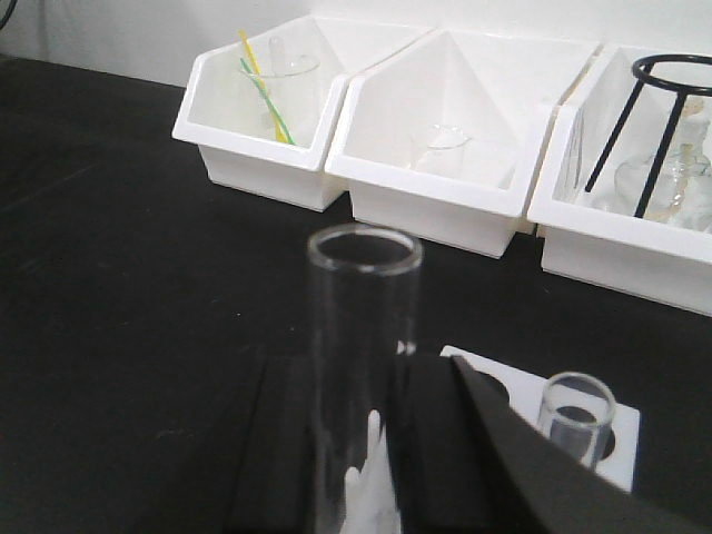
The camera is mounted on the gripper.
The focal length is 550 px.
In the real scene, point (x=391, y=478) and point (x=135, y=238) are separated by 407 millimetres, point to point.
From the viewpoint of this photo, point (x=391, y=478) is 100 millimetres away.
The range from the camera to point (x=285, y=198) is 494 millimetres.
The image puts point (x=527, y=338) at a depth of 349 millimetres.
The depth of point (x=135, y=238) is 457 millimetres.
